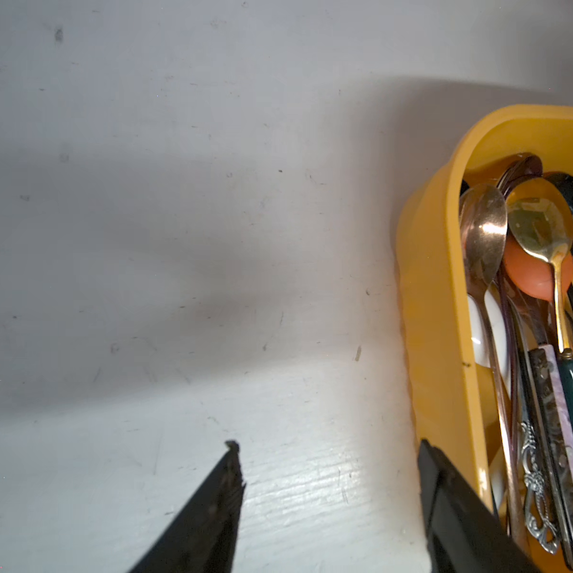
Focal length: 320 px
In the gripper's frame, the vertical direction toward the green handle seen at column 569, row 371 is down.
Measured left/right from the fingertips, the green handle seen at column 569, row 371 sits 14.1 cm to the right.
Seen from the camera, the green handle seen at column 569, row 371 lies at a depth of 18.9 cm.
